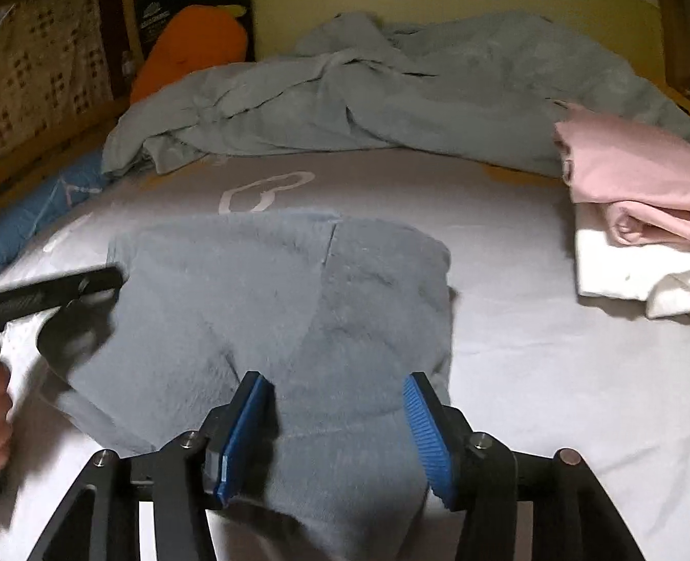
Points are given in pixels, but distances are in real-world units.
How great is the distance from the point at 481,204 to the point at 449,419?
0.25 metres

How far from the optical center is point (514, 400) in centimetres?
12.1

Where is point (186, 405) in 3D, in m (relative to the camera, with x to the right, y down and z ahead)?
(-0.074, 0.057, 0.125)

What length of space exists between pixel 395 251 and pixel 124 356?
0.17m

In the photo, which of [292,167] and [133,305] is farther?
[292,167]

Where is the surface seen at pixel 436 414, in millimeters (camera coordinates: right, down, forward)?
(28, 40, 86)

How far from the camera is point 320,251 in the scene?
0.527 feet

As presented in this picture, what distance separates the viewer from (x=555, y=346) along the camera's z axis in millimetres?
140

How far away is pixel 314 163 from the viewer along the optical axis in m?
0.44

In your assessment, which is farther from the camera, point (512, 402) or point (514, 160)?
point (514, 160)

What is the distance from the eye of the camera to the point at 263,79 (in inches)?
21.91

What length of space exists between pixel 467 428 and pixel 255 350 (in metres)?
0.10

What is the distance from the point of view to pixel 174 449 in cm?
6.5

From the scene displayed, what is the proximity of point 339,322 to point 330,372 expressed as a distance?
0.93 inches

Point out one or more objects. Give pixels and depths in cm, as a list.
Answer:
- crumpled blue-grey duvet [388, 91]: 41.8 cm
- grey-blue garment [285, 286]: 15.6 cm
- orange plush [193, 50]: 72.0 cm

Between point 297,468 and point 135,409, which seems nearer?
point 297,468

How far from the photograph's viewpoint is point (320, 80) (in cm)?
51.6

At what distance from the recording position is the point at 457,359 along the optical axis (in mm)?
146
